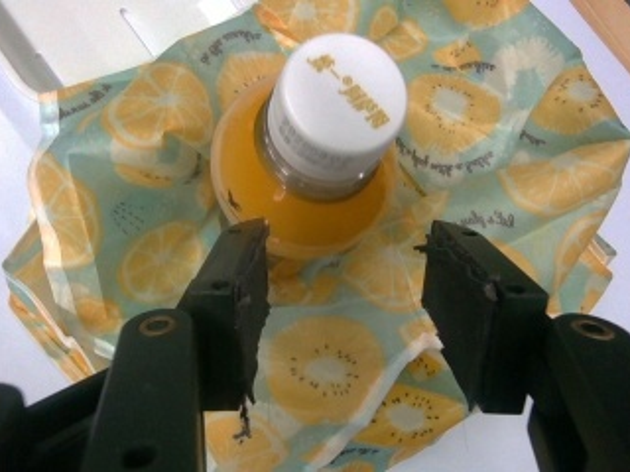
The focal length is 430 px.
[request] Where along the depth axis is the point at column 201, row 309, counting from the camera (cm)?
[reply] 7.3 centimetres
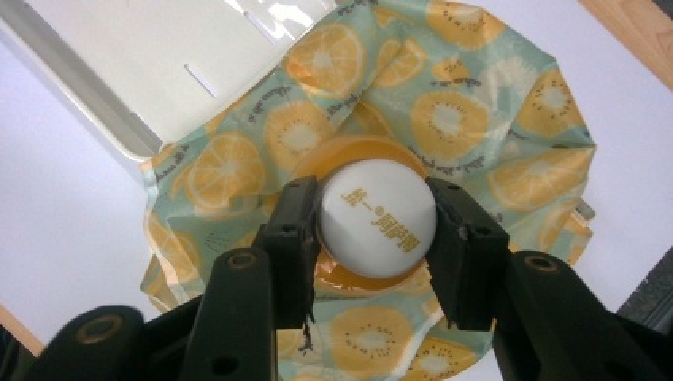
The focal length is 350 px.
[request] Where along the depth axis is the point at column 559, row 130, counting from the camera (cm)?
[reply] 18.6 centimetres
